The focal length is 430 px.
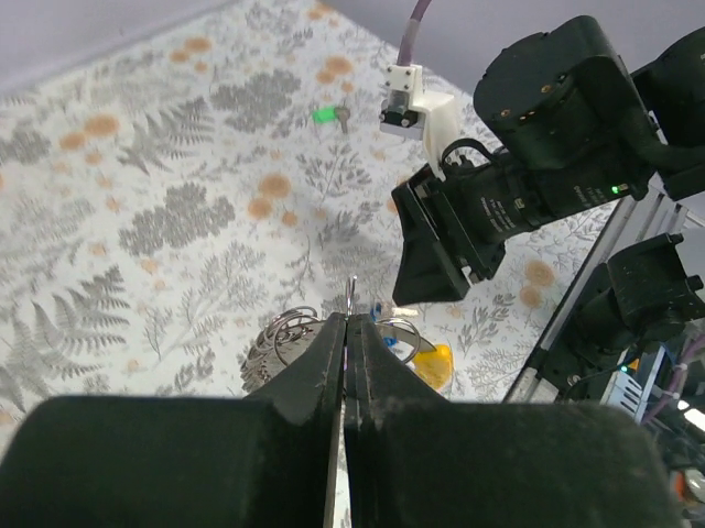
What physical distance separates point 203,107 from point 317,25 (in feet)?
0.943

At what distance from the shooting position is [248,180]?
1.776 feet

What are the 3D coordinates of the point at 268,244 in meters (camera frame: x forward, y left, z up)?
(0.499, 0.101, 0.029)

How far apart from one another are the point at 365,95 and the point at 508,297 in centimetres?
38.0

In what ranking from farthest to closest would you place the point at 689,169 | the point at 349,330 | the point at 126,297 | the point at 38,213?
the point at 38,213 > the point at 126,297 > the point at 689,169 > the point at 349,330

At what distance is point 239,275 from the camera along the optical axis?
1.551 ft

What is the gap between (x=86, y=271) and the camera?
0.445 m

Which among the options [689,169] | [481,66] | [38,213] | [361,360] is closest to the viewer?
[361,360]

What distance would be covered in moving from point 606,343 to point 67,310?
572mm

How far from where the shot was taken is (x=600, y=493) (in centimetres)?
2.9

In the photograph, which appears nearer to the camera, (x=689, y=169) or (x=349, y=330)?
(x=349, y=330)

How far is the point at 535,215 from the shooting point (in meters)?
0.291

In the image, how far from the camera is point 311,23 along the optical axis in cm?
73.9

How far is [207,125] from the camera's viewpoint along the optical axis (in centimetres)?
57.7

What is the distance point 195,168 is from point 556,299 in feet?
1.577

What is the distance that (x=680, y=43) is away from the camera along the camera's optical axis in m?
0.240

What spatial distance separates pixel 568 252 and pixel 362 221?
283mm

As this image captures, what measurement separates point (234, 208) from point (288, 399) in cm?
47.1

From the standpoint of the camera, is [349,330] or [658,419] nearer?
[349,330]

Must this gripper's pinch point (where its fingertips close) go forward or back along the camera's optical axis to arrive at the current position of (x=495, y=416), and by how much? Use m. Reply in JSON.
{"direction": "back", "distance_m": 0.117}

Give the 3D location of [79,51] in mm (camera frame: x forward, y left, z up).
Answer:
(602, 392, 312)

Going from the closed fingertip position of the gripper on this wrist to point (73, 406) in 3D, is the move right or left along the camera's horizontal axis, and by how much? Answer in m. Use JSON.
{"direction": "left", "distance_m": 0.018}

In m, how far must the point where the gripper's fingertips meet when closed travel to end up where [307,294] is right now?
0.330

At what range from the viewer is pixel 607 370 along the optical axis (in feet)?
1.582

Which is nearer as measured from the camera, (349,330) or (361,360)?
(361,360)

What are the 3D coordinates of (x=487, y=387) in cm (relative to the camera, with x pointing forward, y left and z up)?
(45.7, -14.2, -12.6)

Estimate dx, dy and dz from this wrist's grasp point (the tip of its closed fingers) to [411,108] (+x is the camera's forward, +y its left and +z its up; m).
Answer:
(0.150, -0.043, 0.132)
